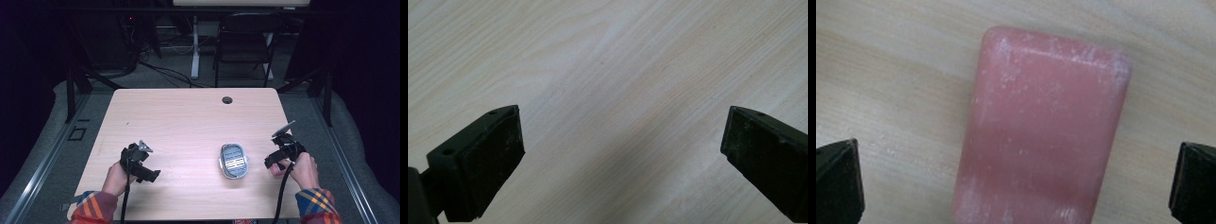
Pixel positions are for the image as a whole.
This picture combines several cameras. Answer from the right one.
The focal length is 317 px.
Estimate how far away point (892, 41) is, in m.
0.135
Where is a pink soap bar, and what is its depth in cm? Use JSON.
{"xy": [1040, 146], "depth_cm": 10.9}
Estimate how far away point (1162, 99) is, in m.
0.134
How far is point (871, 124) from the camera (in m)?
0.141
